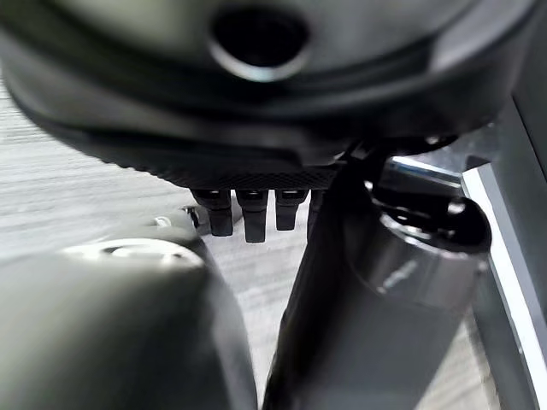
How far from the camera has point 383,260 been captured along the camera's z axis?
0.161ft

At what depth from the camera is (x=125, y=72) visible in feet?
0.151

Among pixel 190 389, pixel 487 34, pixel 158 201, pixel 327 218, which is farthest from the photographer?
pixel 158 201

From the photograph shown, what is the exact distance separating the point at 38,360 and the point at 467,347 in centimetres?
82.4

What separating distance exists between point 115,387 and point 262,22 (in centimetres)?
13.5

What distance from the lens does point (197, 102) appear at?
0.164 feet

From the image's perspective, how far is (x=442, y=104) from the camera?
5.0 centimetres

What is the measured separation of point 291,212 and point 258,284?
0.482 m

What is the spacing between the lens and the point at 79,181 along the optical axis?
0.517 metres

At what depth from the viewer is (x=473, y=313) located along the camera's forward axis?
0.645m

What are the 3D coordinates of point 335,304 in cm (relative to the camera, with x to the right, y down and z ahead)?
(1.1, 2.0, 5.8)

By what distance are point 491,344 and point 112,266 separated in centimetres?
82.6

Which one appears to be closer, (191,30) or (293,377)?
(191,30)

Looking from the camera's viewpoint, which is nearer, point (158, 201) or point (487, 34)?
point (487, 34)

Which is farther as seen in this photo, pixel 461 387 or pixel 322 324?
pixel 461 387

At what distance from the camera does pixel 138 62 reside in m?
0.045

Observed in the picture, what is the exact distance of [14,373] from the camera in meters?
0.071

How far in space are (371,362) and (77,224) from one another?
0.615 meters

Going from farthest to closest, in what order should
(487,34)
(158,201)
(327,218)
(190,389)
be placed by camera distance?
(158,201)
(190,389)
(327,218)
(487,34)

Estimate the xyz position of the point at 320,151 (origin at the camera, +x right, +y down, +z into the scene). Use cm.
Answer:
(0.8, -1.5, 6.0)

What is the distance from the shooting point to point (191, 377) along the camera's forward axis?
3.85 inches

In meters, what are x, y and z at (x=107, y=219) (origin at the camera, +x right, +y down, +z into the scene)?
(-0.359, 0.011, 0.519)

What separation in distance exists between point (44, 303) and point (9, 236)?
51.5cm
